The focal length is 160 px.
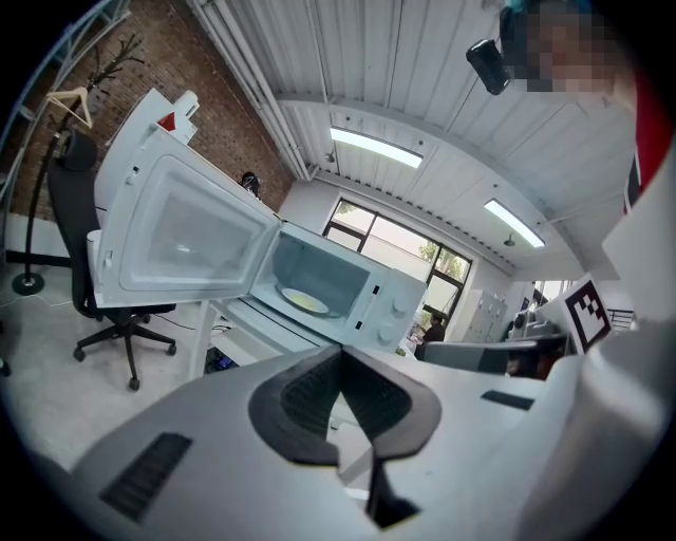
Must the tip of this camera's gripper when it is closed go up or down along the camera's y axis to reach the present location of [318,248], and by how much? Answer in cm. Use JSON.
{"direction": "up", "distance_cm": 10.4}

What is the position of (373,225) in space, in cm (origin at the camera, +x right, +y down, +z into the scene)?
(68.6, -89.9, 323.6)

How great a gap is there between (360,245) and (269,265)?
2898mm

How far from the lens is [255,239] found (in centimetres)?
35.1

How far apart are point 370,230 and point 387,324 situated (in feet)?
10.073

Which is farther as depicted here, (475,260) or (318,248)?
(475,260)

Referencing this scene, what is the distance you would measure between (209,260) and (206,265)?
12 mm

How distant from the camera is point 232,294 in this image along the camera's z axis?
1.127 feet

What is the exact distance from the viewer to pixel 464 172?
156.9 centimetres

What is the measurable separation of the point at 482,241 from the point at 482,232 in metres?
0.355

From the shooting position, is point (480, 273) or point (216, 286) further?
point (480, 273)

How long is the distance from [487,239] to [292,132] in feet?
13.689

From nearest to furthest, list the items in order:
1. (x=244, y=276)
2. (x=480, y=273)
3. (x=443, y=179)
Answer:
(x=244, y=276) → (x=443, y=179) → (x=480, y=273)

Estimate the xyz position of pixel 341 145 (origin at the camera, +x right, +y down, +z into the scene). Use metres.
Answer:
(0.015, -1.970, 2.169)

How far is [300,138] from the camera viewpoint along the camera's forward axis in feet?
7.628

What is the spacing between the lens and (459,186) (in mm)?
1825

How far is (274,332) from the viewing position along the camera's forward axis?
13.40 inches

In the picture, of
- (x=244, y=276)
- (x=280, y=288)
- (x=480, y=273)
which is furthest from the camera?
(x=480, y=273)

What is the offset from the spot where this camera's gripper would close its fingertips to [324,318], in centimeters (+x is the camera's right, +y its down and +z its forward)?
(-5.3, 9.0, 33.0)

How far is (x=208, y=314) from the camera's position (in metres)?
0.382

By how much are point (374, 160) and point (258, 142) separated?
1813 mm

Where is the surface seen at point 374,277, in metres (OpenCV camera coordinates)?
(0.084, 0.023, 0.389)

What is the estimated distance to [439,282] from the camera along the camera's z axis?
10.112 ft

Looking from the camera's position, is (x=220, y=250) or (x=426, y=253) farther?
(x=426, y=253)

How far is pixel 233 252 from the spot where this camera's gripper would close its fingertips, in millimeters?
322

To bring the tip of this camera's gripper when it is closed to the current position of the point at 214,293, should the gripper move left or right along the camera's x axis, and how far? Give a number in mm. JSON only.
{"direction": "left", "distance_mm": 276}

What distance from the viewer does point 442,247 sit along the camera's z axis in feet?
10.138
